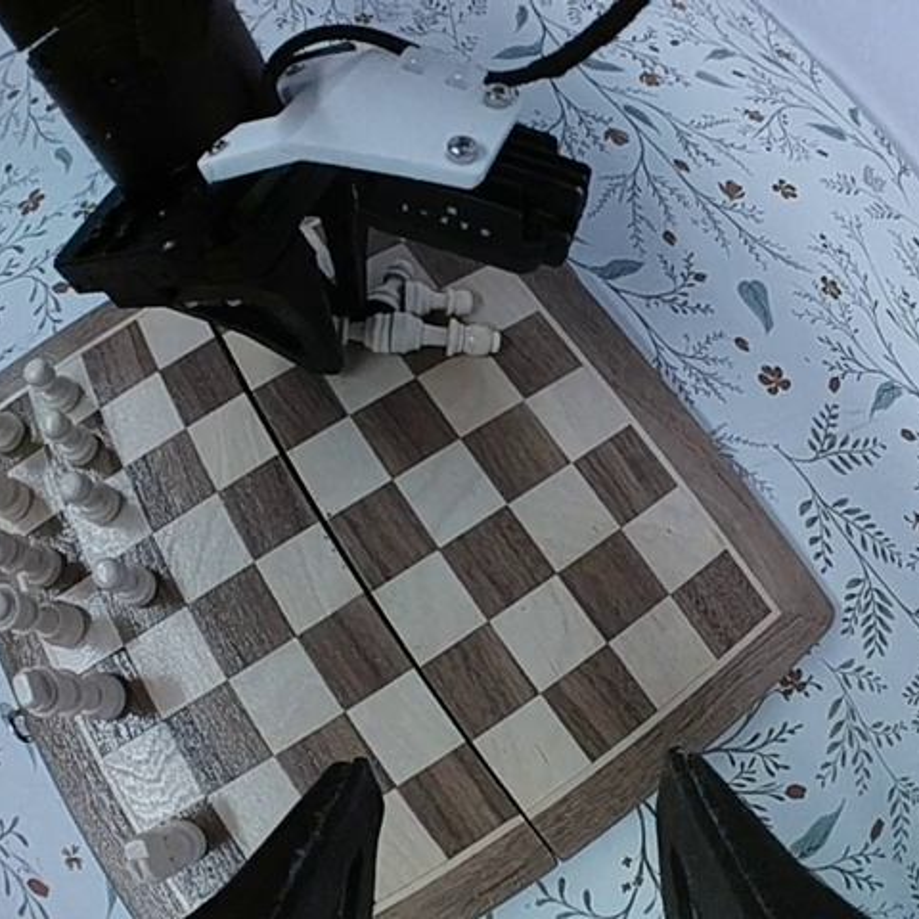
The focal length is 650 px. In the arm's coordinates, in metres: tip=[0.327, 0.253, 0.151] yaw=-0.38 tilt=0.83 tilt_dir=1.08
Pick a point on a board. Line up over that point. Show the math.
Board: at (468, 498)
Spot straight below the gripper: (473, 745)
Error right in the image: about -0.001 m
Error up in the image: about 0.087 m
Image right, in the arm's axes = (cos(yaw), sin(yaw)) = (cos(-0.38), sin(-0.38)) = (0.929, -0.371)
Image up, in the arm's axes = (-sin(yaw), cos(yaw)) = (0.371, 0.929)
Move = error right * image right + error up * image up = -0.001 * (0.929, -0.371) + 0.087 * (0.371, 0.929) = (0.031, 0.081) m
Goal = tip + move = (0.327, 0.253) + (0.031, 0.081) = (0.358, 0.334) m
Length of the move = sqrt(0.031^2 + 0.081^2) = 0.087 m
Lined up before moving (within 0.02 m)? 0.087 >= 0.02, so no
